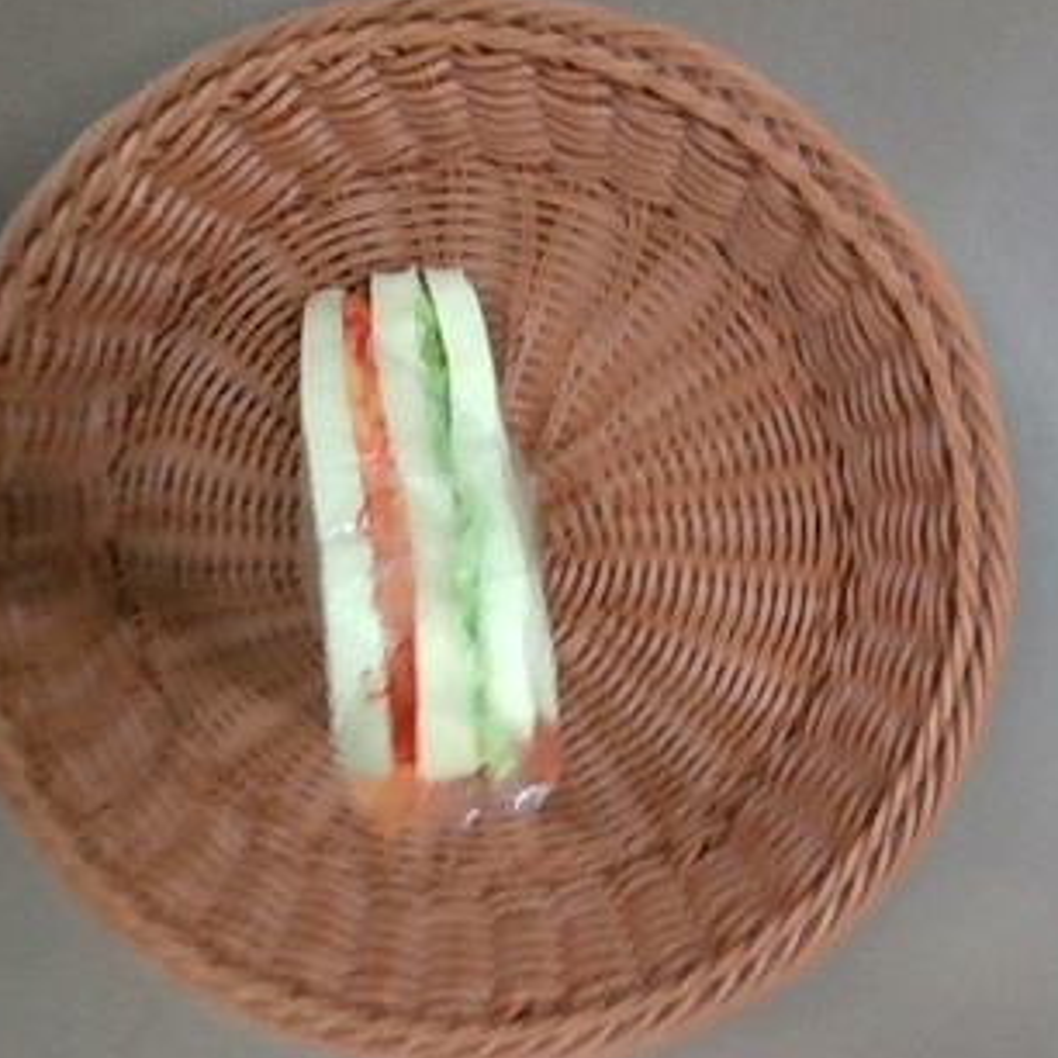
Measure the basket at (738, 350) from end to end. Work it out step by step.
True size ≈ 29.1 cm
Opposite edges: (80, 140), (855, 915)
Apparent size = √((855 − 80)² + (915 − 140)²) = 1096 px
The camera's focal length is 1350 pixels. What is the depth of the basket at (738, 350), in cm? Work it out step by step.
Depth = focal length × true size / apparent size = 1350 × 29.1 / 1096 = 35.8 cm
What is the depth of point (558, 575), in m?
0.402
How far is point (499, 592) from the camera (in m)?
0.314
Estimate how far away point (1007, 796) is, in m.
0.435
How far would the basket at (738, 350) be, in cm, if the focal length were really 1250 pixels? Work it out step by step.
Depth = focal length × true size / apparent size = 1250 × 29.1 / 1096 = 33.2 cm
